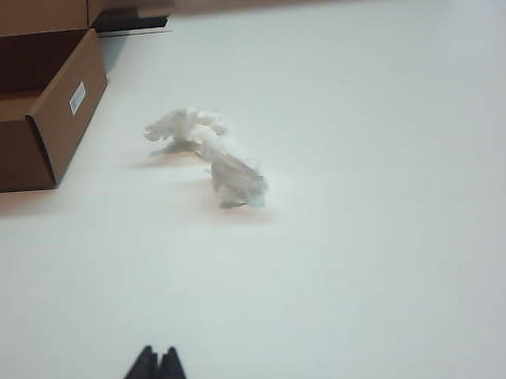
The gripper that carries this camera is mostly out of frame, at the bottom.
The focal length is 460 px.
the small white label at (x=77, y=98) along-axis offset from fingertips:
32.3 centimeters.
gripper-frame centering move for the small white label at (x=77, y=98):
Left by 10.9 centimeters, then down by 6.5 centimeters.
